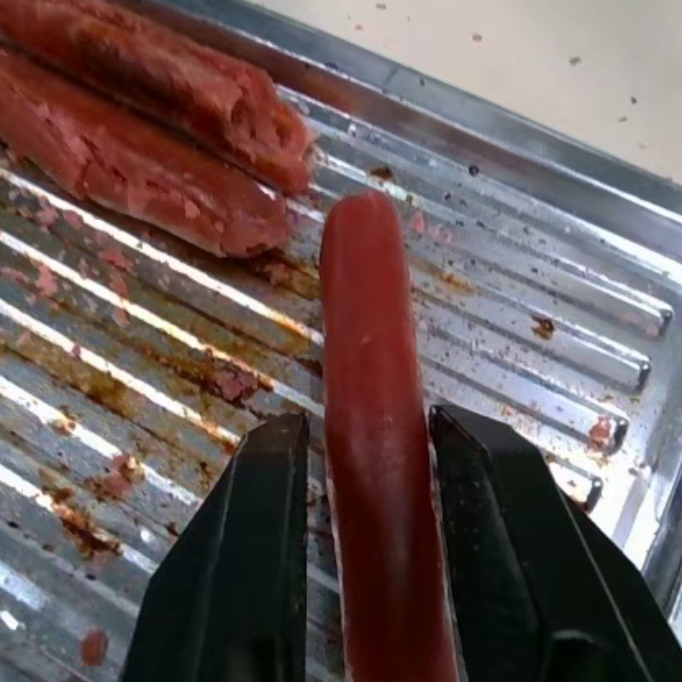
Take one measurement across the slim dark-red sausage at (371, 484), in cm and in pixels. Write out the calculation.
Actual size ≈ 1.6 cm
Edge pixels: (330, 489), (431, 477)
Apparent size = √((431 − 330)² + (489 − 477)²) = 102 px
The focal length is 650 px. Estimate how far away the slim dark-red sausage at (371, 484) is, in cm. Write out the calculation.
Distance from the camera = focal length × actual size / apparent size = 650 × 1.6 / 102 = 10.2 cm
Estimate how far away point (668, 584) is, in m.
0.105
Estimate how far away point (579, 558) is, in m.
0.063
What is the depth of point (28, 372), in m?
0.123
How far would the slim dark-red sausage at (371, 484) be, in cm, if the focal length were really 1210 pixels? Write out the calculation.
Distance from the camera = focal length × actual size / apparent size = 1210 × 1.6 / 102 = 19.0 cm
